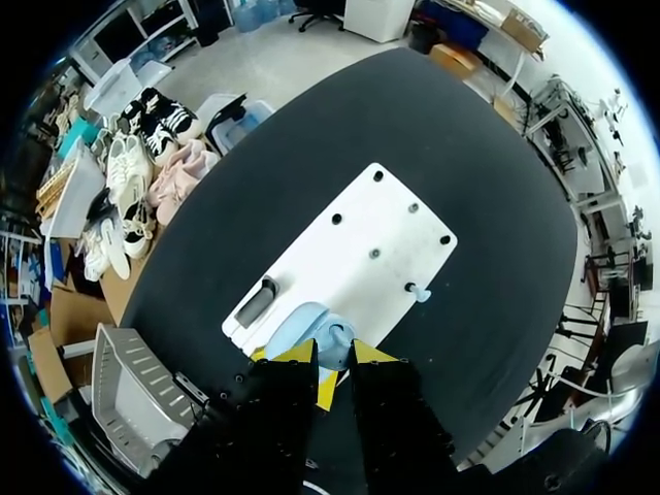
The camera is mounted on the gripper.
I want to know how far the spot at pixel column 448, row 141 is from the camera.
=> 290 mm or so.
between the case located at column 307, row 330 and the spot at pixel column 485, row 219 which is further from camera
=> I think the spot at pixel column 485, row 219.
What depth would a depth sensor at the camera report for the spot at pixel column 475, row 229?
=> The depth is 278 mm.
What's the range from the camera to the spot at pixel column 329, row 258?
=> Roughly 254 mm from the viewpoint.
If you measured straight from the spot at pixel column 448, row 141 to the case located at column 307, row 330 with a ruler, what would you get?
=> roughly 358 mm
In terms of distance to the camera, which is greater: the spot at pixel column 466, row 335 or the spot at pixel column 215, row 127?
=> My answer is the spot at pixel column 215, row 127.
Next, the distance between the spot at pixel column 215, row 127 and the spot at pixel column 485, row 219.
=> Straight line: 1179 mm.
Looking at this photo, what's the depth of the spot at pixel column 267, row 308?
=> It's 246 mm away.
